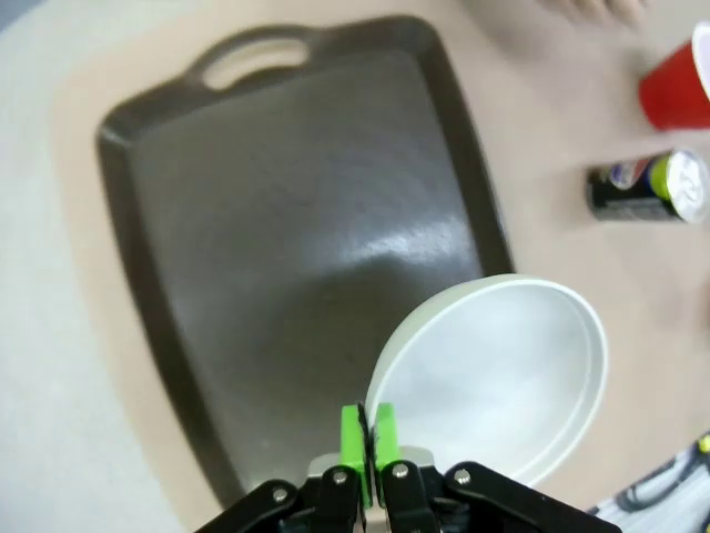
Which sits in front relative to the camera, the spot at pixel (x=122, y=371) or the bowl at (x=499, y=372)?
bowl at (x=499, y=372)
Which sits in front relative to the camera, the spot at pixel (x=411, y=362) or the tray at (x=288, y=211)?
spot at pixel (x=411, y=362)
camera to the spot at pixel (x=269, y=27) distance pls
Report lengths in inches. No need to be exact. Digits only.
10
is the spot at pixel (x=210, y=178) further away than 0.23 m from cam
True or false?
true
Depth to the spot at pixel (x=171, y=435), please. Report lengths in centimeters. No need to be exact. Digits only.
31
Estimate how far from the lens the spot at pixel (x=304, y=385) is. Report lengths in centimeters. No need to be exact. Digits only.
31
